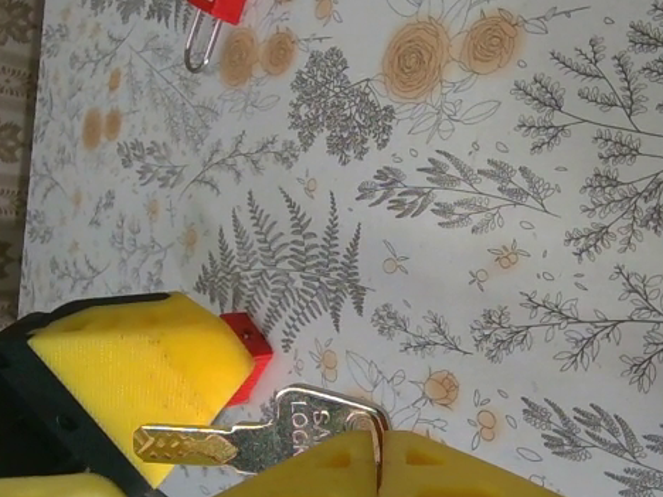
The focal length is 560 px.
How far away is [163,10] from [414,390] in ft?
1.160

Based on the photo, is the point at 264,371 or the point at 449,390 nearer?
the point at 449,390

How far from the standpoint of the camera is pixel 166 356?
0.495 ft

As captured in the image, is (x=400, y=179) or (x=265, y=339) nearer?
(x=400, y=179)

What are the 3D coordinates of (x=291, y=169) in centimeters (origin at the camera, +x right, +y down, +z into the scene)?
(-2.4, -4.8, 33.5)

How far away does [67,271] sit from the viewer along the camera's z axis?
1.808 ft

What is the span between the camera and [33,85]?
2.258ft

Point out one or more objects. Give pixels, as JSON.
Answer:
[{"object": "key", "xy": [255, 441]}]

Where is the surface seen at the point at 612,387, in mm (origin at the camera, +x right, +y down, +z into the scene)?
(109, 54, 206)

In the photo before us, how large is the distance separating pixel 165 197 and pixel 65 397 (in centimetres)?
28.5

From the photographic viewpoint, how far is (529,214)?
23.2cm

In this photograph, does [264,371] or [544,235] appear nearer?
[544,235]

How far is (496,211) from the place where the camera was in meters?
0.242

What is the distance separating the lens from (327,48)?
317 millimetres

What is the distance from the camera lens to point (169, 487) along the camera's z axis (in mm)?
420

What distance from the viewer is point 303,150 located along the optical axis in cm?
32.8

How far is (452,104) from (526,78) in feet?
0.122
